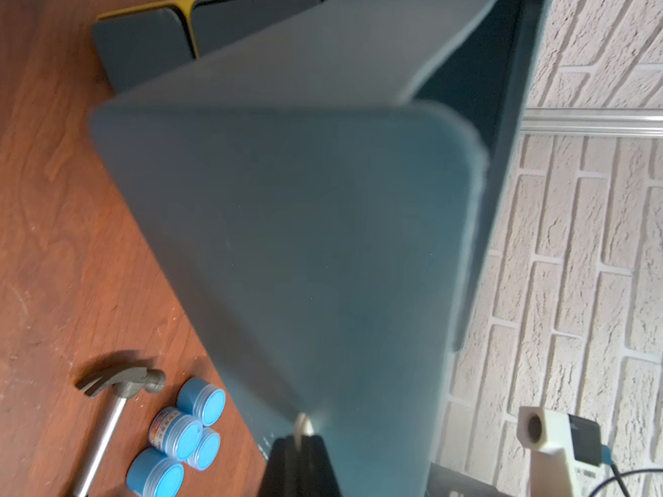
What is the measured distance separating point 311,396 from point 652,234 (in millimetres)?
752

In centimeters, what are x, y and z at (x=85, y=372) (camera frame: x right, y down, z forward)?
(-17.0, 8.0, 21.6)

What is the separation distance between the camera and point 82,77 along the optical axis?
7.37 inches

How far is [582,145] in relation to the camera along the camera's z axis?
67.1 cm

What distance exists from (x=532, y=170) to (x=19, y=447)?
79.6 cm

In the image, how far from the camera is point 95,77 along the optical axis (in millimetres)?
194

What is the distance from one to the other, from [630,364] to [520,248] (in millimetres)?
231

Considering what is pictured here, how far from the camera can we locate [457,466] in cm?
63.4

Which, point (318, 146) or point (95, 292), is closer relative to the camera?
point (318, 146)

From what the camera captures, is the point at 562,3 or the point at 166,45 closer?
the point at 166,45

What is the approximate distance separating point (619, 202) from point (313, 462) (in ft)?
2.496

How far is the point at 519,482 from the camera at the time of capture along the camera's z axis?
0.603 m

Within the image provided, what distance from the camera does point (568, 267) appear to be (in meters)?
0.639

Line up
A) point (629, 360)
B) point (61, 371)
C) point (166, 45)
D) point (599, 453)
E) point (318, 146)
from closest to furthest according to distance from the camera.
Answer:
point (318, 146) < point (166, 45) < point (61, 371) < point (599, 453) < point (629, 360)

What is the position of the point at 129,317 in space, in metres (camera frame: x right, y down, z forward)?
(-0.154, 0.049, 0.243)

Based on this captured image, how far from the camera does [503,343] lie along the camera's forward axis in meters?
0.647

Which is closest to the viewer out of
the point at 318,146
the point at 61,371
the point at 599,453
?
the point at 318,146

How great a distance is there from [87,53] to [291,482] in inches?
9.28

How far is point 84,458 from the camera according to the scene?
22.5 centimetres

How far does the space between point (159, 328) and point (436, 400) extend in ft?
0.858

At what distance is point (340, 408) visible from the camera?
8.9 cm

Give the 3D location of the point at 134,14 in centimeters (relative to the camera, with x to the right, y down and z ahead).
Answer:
(-10.0, -11.1, 16.4)

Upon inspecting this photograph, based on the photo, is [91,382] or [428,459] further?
[91,382]
